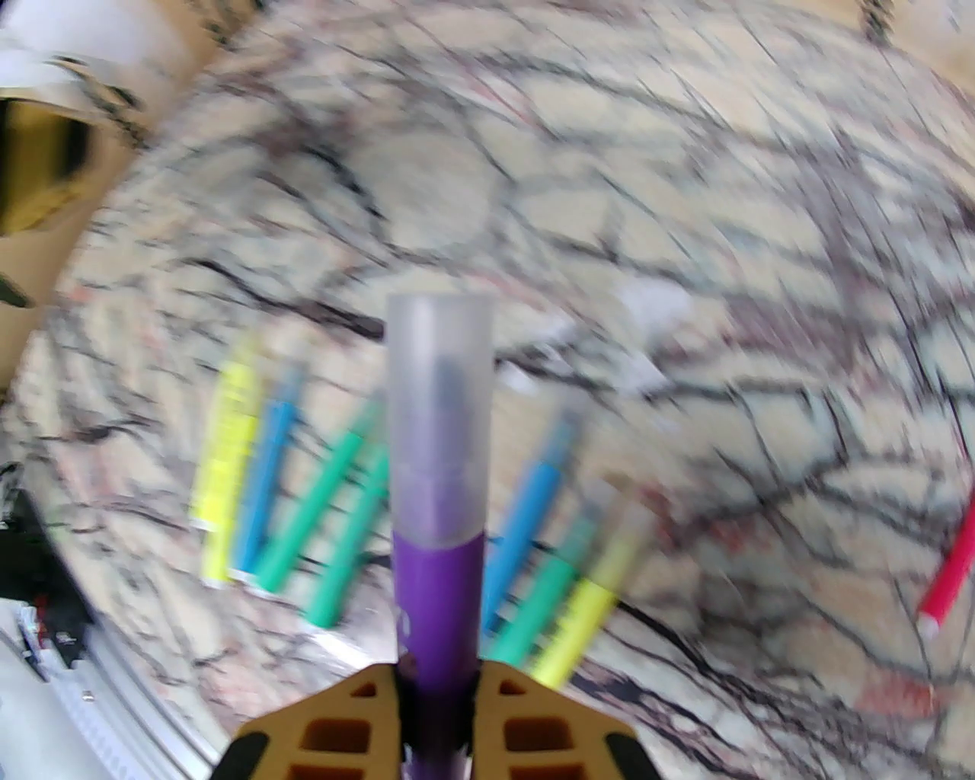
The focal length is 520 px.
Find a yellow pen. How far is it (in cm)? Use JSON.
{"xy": [594, 597], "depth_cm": 18.1}
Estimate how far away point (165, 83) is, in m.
0.523
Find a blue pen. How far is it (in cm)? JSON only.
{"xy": [279, 415], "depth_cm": 26.0}
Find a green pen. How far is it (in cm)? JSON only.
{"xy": [282, 551], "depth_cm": 23.4}
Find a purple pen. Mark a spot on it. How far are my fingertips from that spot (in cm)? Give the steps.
Where the fingertips would meet: pixel (450, 649), depth ≈ 9.0 cm
Purple pen: pixel (438, 337), depth ≈ 6.5 cm
Forward = object depth - fingertip depth = 6.5 - 9.0 = -2.5 cm
Right of the fingertips ≈ -0.2 cm
Down from the fingertips ≈ -5.6 cm
Distance = sqrt(forward^2 + right^2 + down^2) = sqrt((-2.5)^2 + (-0.2)^2 + (-5.6)^2) = 6.1 cm
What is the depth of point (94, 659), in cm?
27.7
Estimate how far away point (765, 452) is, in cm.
18.2
